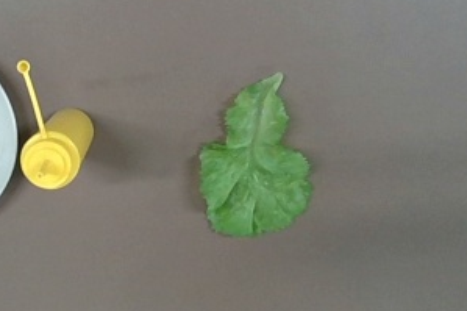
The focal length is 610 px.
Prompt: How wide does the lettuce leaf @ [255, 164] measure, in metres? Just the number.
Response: 0.097

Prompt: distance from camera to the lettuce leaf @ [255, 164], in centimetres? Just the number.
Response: 61.0

